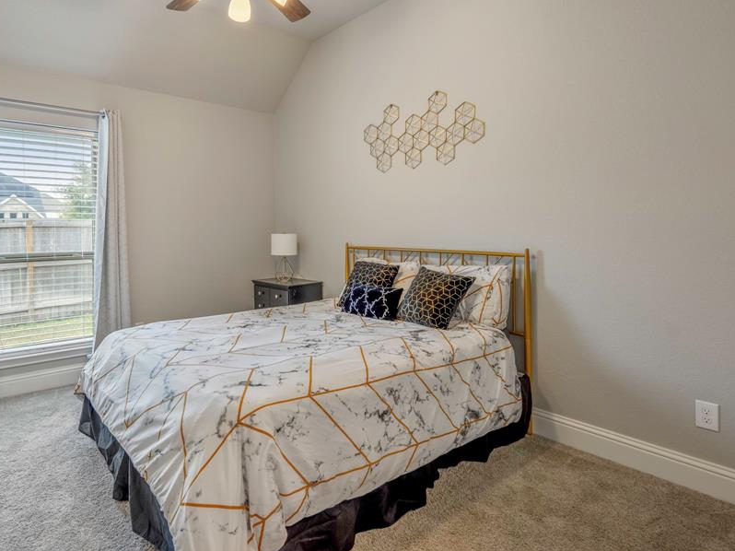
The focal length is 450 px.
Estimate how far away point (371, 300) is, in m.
2.834
